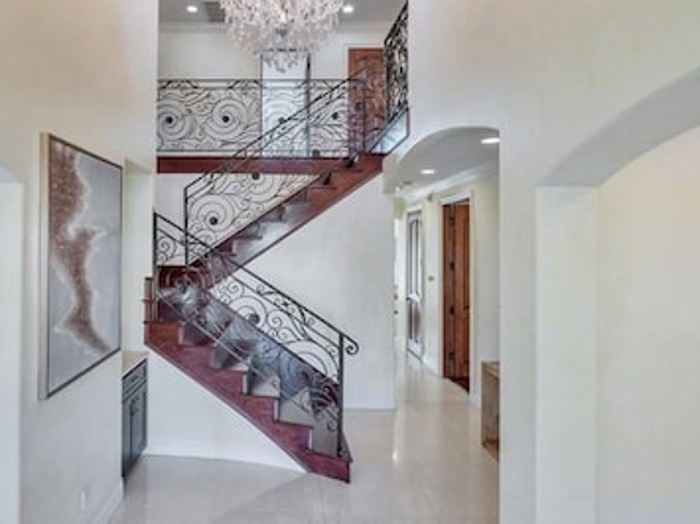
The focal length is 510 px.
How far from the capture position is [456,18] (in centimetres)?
361

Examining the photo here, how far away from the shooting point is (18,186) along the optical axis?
217 centimetres

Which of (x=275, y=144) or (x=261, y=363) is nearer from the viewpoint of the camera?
(x=261, y=363)

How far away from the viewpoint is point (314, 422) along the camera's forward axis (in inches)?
189

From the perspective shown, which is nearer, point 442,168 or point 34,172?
point 34,172

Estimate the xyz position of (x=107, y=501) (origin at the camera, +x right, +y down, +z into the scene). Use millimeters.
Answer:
(-1728, 1684, 3496)

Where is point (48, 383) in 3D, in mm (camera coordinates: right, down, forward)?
(-1544, 617, 2449)

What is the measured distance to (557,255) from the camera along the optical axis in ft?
8.17

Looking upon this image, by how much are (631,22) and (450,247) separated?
6331 mm

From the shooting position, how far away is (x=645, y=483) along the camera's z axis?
2.93 meters

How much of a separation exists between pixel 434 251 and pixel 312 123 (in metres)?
2.81

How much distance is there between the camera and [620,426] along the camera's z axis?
292 centimetres

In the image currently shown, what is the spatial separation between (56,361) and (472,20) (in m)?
3.16

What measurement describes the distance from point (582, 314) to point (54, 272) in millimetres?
2585

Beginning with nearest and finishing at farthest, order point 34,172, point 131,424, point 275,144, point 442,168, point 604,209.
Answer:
point 34,172
point 604,209
point 131,424
point 442,168
point 275,144

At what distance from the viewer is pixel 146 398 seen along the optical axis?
15.6ft

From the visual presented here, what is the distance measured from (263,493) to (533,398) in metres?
2.55

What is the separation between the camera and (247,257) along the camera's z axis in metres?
6.00

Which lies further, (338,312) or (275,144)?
(275,144)

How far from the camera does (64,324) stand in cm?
262

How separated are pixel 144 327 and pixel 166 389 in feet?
2.06

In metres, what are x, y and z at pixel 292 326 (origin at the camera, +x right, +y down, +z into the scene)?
(-0.72, 0.74, 6.03)

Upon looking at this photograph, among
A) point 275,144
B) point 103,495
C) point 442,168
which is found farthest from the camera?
point 275,144
